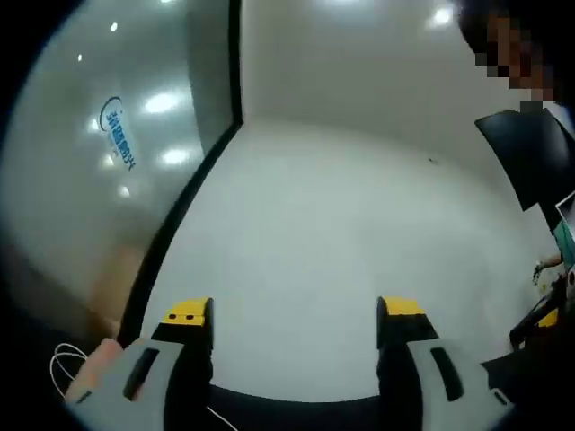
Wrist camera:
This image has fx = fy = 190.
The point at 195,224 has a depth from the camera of 74.4 cm.
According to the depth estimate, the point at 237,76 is 105.3 cm from the camera.
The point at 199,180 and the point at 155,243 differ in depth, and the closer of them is the point at 155,243.
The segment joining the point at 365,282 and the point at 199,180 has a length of 89.7 cm.
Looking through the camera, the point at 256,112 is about 135.7 cm away.
